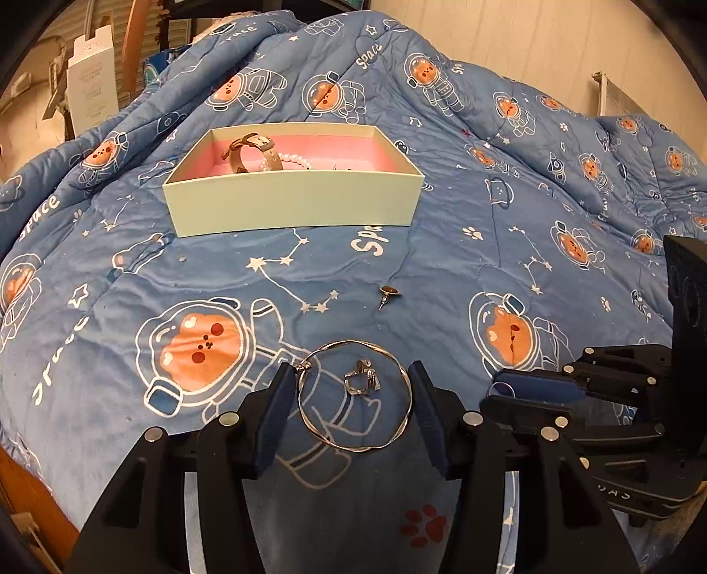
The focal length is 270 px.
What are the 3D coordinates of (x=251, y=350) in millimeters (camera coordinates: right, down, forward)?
(-52, 27, 131)

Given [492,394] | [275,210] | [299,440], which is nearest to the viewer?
[299,440]

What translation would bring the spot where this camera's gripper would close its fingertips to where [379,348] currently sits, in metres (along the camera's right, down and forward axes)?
(0.015, -0.007, 0.016)

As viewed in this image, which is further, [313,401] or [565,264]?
[565,264]

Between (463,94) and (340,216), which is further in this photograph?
(463,94)

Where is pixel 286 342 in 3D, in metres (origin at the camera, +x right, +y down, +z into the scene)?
(-0.035, 0.024, 0.138)

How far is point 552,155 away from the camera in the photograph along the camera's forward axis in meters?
0.385

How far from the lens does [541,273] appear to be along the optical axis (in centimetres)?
22.6

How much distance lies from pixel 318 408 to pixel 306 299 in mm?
66

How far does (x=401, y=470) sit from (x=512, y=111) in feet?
1.988

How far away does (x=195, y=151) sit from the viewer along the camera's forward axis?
0.199 m

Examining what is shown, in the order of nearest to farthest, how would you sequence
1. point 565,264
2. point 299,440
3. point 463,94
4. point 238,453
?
point 238,453, point 299,440, point 565,264, point 463,94

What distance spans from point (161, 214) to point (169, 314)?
0.430 feet

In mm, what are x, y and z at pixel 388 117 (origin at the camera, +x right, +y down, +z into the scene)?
(58, -296, 373)

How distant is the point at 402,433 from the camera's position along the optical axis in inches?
4.53

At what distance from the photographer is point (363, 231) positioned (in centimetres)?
21.2

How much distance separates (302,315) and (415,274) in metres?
0.087

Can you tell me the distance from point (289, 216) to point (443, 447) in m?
0.182

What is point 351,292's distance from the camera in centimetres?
16.7

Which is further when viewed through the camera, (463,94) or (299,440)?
(463,94)

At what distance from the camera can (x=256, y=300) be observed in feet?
0.498

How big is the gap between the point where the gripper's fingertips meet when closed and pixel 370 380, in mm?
11

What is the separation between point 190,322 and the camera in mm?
134

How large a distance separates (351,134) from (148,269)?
263 mm

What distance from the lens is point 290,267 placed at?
17.4 centimetres

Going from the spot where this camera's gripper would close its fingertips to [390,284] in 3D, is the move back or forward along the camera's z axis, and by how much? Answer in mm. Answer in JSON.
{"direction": "forward", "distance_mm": 48}

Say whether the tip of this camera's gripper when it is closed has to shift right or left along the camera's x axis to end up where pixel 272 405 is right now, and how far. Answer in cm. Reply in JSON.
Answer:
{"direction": "left", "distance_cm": 2.8}
